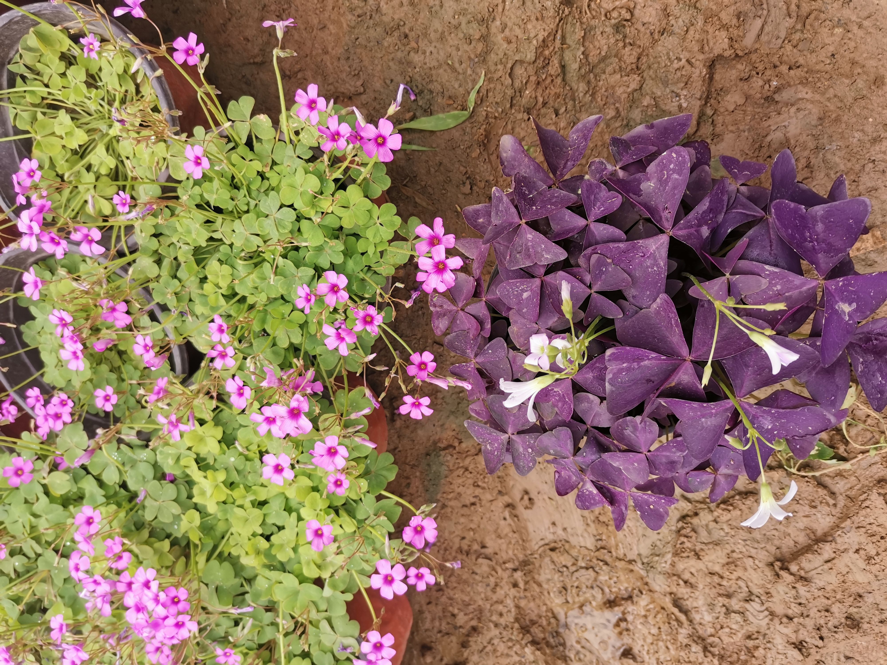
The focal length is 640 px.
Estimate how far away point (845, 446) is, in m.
0.44
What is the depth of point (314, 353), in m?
0.41
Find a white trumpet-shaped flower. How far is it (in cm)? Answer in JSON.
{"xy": [770, 506], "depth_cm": 29.6}
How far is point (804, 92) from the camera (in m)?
0.43
